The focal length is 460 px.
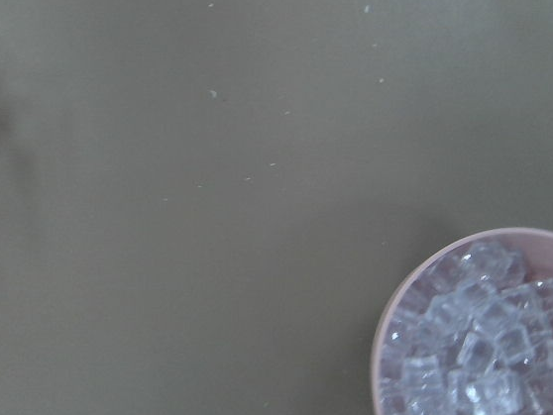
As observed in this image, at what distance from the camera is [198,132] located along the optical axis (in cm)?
41.0

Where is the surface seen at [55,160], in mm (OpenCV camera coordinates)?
(-194, -41, 400)

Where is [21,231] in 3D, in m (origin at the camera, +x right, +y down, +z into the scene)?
(-0.219, 0.020, 0.390)

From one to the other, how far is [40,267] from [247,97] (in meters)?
0.23

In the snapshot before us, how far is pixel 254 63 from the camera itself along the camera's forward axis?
1.383ft

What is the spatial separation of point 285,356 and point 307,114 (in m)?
0.21

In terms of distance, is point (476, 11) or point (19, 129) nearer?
point (19, 129)

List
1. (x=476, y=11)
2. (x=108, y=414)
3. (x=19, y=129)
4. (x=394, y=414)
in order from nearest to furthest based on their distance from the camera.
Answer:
(x=394, y=414)
(x=108, y=414)
(x=19, y=129)
(x=476, y=11)

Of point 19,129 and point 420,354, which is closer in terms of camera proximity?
point 420,354

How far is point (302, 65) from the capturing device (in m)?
0.42

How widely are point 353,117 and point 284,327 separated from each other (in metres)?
0.20

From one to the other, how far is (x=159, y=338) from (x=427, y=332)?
0.21 m

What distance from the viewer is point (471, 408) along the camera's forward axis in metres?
0.34

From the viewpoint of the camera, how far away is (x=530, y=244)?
33.3 cm

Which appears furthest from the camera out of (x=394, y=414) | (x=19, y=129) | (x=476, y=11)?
(x=476, y=11)

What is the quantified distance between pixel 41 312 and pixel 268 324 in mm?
191

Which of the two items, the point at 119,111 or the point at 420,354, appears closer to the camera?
the point at 420,354

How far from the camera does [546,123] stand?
428 mm

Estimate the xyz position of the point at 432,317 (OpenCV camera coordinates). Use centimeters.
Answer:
(11.1, 7.8, 33.2)

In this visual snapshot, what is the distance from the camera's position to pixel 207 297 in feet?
1.28

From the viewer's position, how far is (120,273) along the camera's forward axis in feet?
1.28

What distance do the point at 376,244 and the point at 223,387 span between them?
17.7 centimetres

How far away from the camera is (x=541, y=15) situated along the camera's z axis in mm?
443
